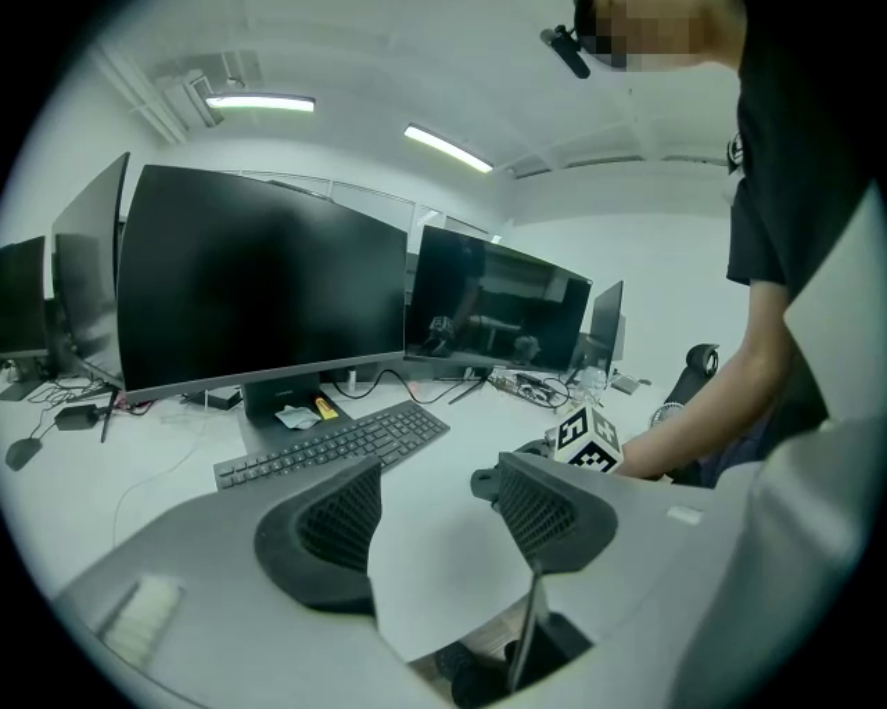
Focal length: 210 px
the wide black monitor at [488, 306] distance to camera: 0.590 m
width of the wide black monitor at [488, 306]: 0.363 m
